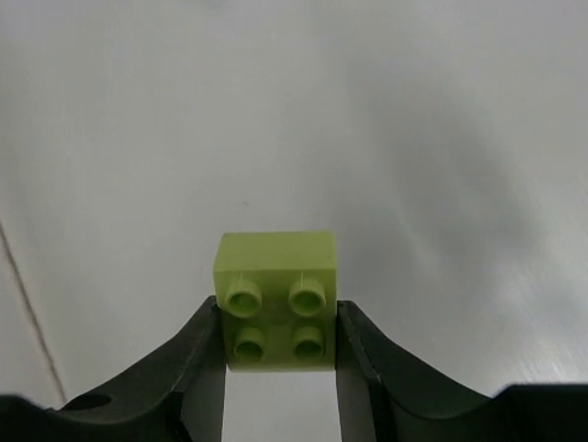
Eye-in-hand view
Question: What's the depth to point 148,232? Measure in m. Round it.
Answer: about 0.38 metres

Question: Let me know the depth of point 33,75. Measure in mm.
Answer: about 438 millimetres

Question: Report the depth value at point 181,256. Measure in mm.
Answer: about 371 millimetres

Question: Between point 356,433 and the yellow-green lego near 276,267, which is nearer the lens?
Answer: point 356,433

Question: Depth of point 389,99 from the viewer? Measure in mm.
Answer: about 321 millimetres

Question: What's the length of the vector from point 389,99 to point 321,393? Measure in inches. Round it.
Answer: about 8 inches

